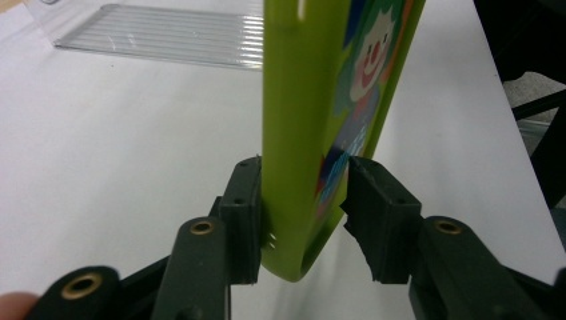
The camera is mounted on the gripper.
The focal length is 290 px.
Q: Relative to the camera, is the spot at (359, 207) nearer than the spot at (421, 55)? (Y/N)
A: Y
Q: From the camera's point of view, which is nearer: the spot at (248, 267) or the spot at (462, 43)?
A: the spot at (248, 267)
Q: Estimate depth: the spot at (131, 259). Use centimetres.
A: 15 centimetres
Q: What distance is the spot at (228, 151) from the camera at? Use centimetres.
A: 19 centimetres
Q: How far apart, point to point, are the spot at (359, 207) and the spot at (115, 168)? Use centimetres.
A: 16 centimetres
